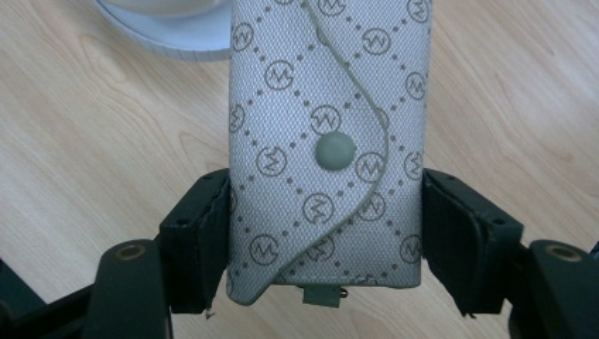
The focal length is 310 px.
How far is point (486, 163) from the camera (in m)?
0.248
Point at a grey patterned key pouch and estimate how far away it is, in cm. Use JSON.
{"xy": [329, 55], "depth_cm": 8.3}
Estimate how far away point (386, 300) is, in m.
0.225
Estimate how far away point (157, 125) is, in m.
0.215
